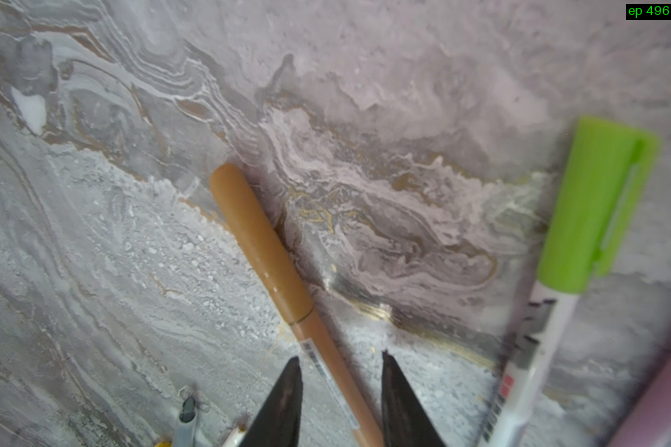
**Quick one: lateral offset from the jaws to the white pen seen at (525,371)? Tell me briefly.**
About 6 cm right.

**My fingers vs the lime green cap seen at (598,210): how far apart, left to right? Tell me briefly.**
6 cm right or so.

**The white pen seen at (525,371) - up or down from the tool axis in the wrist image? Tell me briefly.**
Should be up.

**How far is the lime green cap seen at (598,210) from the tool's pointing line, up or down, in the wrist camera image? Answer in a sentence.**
Nudge it 6 cm up.

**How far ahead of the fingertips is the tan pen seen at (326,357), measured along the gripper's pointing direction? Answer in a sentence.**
That'd be 1 cm.

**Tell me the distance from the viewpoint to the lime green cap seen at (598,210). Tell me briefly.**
Depth: 6 cm.

